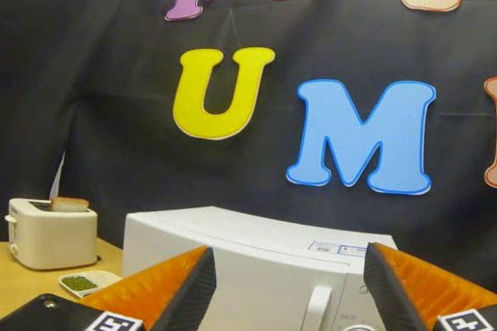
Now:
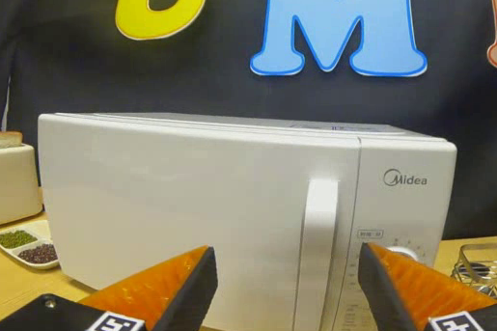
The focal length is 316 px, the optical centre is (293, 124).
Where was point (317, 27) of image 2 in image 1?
[344, 148]
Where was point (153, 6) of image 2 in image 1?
[208, 108]
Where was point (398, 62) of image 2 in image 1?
[406, 183]
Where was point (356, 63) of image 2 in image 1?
[372, 181]
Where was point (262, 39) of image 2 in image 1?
[297, 152]
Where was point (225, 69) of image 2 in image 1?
[265, 174]
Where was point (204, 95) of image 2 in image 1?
[246, 192]
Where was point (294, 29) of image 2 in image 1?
[325, 148]
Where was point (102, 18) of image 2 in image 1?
[161, 107]
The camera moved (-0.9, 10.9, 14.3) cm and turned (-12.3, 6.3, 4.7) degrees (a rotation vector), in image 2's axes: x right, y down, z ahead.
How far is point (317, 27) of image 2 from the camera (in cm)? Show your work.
Match in image 1: (344, 148)
Lens distortion: too large to triangulate
Depth ≈ 56.8 cm
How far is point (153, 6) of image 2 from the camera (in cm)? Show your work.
Match in image 1: (208, 108)
Lens distortion: too large to triangulate
Depth ≈ 65.0 cm
